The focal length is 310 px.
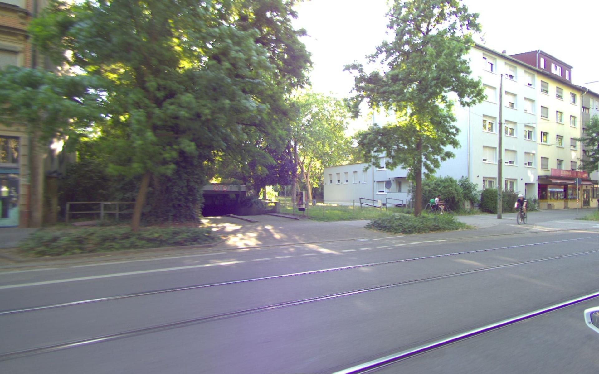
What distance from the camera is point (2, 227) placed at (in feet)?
38.8

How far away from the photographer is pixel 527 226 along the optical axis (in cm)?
1521

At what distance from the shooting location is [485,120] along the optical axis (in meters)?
29.9

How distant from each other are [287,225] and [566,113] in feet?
141

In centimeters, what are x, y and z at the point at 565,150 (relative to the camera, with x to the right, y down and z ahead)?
(3321, -473, 3870)

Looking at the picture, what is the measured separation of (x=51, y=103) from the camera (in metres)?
7.46

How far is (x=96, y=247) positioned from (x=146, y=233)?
4.25 ft

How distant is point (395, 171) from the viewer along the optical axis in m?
33.7

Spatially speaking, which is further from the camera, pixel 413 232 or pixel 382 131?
pixel 382 131

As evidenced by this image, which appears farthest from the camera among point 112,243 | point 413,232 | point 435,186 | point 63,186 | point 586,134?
point 586,134

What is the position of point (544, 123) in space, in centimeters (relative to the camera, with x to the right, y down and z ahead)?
(2832, -737, 3581)

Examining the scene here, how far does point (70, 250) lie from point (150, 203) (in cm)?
657

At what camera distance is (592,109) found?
4323cm

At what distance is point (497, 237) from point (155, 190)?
1475 centimetres

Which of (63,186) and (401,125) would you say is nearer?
(401,125)

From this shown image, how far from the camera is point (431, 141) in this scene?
14.2 metres

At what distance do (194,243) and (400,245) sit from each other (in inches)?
255

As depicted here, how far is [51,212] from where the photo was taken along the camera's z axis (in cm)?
1332

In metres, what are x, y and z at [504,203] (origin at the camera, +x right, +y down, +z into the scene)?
(18.58, 1.31, 28.10)

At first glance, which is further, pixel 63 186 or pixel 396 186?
pixel 396 186

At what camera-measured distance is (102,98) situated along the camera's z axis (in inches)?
339

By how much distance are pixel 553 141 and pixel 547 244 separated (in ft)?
120

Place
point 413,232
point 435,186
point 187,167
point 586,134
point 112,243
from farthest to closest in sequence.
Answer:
point 586,134 > point 435,186 > point 187,167 > point 413,232 > point 112,243
